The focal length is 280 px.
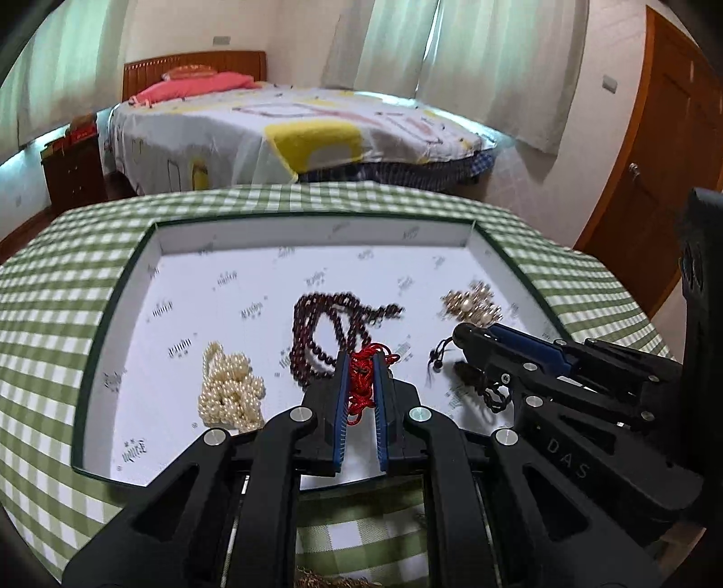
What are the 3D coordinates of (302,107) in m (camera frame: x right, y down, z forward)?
(-0.153, -0.475, 0.595)

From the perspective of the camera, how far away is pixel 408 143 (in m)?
0.658

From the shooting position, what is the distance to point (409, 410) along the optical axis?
0.254ft

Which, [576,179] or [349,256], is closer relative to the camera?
[349,256]

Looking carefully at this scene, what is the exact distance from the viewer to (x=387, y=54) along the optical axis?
1.252 metres

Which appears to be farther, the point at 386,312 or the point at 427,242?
the point at 427,242

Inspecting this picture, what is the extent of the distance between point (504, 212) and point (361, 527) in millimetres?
571

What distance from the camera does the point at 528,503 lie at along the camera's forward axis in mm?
39

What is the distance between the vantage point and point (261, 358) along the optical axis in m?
0.161

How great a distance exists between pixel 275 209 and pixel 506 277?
10.67 inches

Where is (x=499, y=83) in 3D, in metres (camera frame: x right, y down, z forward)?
(0.722, -1.097, 1.024)

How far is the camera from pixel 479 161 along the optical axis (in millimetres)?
1189

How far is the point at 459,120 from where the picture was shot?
1.306 m

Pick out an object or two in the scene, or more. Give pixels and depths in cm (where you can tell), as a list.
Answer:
- gold chain [316, 581]
- shallow green-rimmed tray [106, 311]
- gold-and-pearl brooch [472, 305]: 21.3 cm
- pearl strand [232, 392]
- red knotted cord charm [361, 385]

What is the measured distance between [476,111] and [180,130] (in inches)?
55.34

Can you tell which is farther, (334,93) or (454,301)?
(334,93)

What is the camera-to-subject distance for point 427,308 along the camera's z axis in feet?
0.721

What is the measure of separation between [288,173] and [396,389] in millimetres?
382
